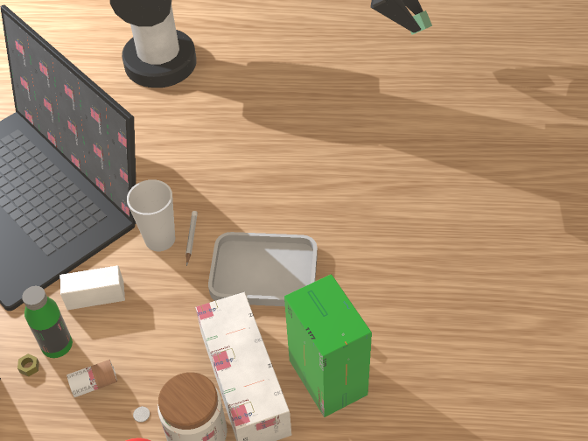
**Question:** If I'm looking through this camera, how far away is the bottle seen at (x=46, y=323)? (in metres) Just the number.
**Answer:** 1.23

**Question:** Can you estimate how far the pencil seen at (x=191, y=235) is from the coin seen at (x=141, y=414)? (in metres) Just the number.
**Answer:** 0.30

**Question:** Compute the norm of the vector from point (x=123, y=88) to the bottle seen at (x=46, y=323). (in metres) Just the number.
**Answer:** 0.55

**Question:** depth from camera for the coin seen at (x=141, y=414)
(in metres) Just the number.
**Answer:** 1.24

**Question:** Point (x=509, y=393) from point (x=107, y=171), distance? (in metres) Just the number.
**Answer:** 0.69

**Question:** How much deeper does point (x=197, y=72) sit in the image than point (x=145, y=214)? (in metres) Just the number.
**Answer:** 0.34

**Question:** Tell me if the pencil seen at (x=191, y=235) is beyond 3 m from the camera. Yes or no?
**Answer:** No.

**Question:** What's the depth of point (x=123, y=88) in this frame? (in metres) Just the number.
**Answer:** 1.63

